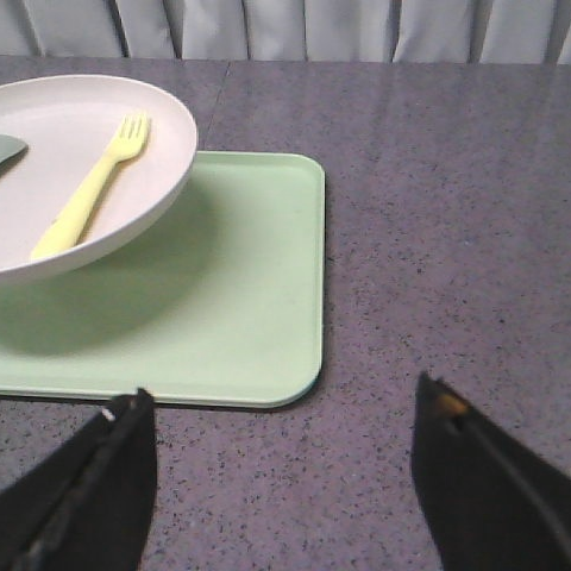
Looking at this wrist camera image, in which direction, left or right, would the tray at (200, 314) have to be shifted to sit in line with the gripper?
right
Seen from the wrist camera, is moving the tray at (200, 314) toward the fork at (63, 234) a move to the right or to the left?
left
